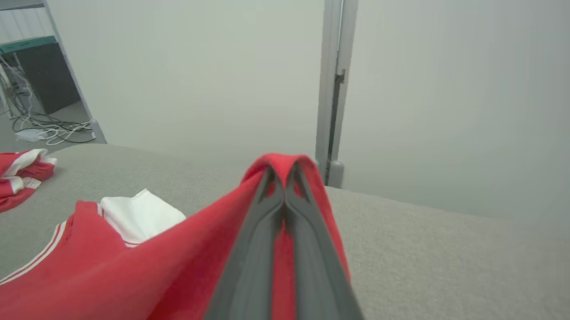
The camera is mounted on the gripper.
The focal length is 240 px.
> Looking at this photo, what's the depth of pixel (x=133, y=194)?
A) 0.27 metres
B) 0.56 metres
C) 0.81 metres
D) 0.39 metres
D
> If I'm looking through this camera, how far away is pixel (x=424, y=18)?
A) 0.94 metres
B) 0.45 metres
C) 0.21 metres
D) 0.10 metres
B
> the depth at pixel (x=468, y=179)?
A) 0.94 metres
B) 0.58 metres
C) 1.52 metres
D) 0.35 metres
B
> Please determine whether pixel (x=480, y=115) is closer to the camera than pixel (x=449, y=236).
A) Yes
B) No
B
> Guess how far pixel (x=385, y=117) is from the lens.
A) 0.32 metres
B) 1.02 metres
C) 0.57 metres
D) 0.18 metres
C
